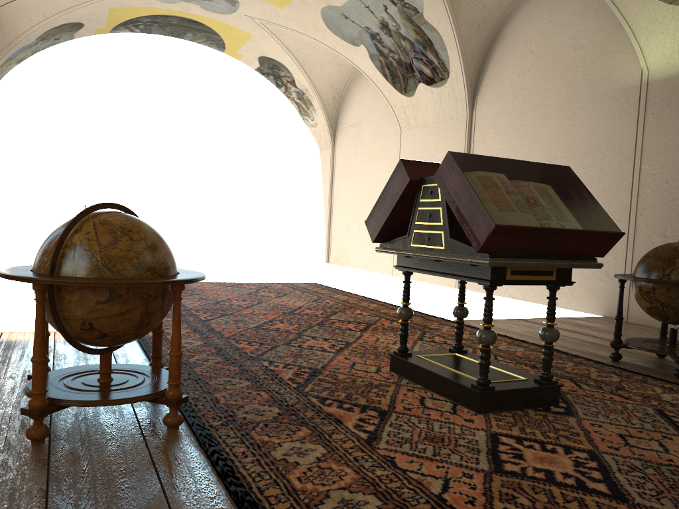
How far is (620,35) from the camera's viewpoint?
1037cm

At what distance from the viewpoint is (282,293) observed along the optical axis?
11200 mm

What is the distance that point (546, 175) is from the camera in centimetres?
468

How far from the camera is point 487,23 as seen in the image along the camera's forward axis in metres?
13.1

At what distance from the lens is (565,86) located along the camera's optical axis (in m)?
11.5

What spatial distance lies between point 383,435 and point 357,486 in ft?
2.60

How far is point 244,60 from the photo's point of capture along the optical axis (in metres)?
20.8

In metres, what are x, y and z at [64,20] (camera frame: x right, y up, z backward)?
(-7.74, 6.92, -16.56)

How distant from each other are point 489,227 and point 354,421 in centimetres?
162

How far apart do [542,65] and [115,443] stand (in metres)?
11.4

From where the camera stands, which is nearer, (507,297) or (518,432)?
(518,432)

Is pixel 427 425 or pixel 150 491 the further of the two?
pixel 427 425

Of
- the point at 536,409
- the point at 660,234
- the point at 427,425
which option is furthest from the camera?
the point at 660,234

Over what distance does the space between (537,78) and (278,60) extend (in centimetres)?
1006

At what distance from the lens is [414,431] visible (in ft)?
12.9

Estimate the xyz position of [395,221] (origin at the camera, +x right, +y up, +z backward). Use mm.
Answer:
(505, 402, -5301)

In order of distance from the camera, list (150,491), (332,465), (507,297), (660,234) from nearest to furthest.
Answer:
(150,491) < (332,465) < (660,234) < (507,297)

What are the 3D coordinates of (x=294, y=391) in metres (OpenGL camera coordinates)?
(-0.36, -1.01, -4.72)

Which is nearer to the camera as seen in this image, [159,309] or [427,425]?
[159,309]

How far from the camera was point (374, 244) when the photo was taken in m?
18.3

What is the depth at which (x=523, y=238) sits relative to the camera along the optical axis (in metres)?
4.11

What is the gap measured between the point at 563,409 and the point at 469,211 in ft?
5.83

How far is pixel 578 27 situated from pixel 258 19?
9.47m
